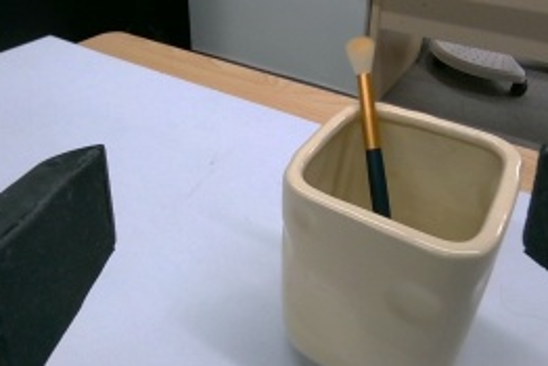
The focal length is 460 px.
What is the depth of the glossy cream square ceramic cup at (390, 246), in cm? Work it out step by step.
Physical span ≈ 7.6 cm
Edge pixels: (283, 211), (487, 279)
Span in the image = √((487 - 283)² + (279 - 211)²) = 215 px
Distance from the camera = focal length × physical span / span in the image = 460 × 7.6 / 215 = 16.3 cm
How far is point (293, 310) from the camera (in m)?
0.205
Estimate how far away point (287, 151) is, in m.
0.373
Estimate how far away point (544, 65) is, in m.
1.921
